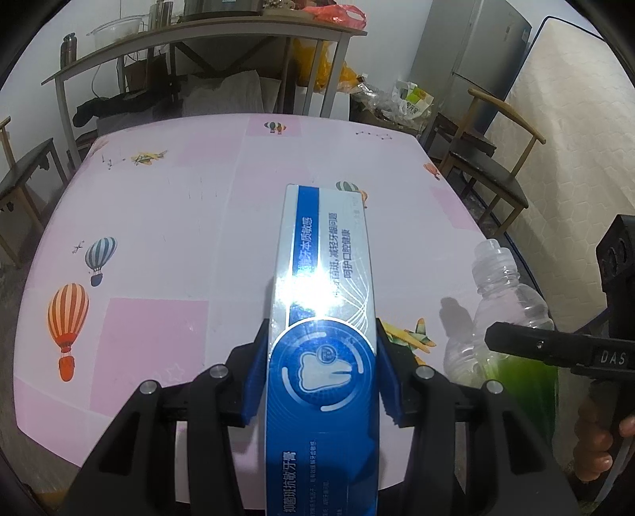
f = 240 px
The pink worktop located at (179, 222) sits 22 centimeters from the camera.
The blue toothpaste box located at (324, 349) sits 9 centimeters from the camera.
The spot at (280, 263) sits 11 centimeters from the camera.
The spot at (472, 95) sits 73 centimeters from the camera.
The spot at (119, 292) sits 16 centimeters from the camera.
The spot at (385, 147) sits 40 centimeters from the camera.
